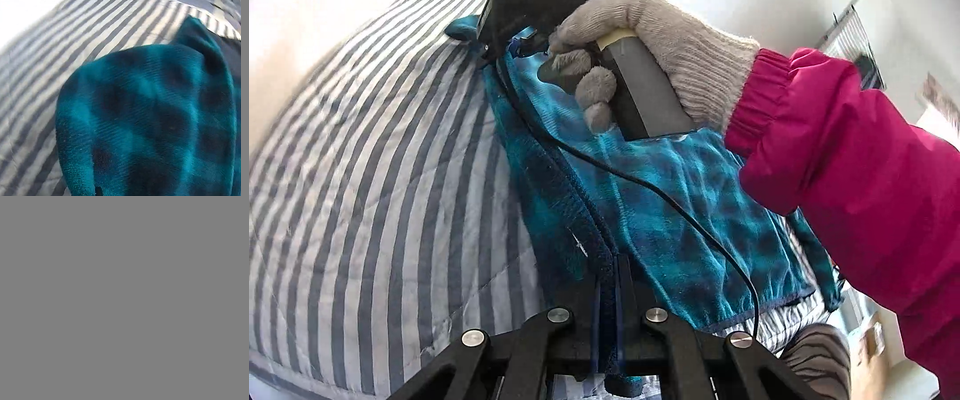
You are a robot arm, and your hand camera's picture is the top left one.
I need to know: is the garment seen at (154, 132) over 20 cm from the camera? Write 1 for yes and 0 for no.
0

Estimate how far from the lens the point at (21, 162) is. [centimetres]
Approximately 15.8 cm.

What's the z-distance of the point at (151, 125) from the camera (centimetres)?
It's about 15.8 cm away.

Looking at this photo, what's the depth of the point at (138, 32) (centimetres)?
It's 29.7 cm away.

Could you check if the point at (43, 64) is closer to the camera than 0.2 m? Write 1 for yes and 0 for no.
0

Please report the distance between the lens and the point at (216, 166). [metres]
Somewhere near 0.145 m.

